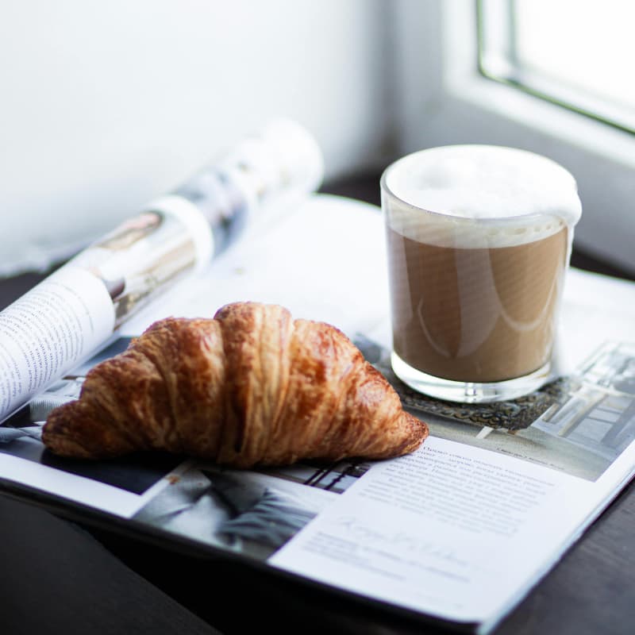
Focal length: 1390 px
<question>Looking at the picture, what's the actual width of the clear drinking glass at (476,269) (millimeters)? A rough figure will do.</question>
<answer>roughly 76 millimetres</answer>
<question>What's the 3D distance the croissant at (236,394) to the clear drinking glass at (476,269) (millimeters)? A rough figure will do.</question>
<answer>roughly 117 millimetres</answer>
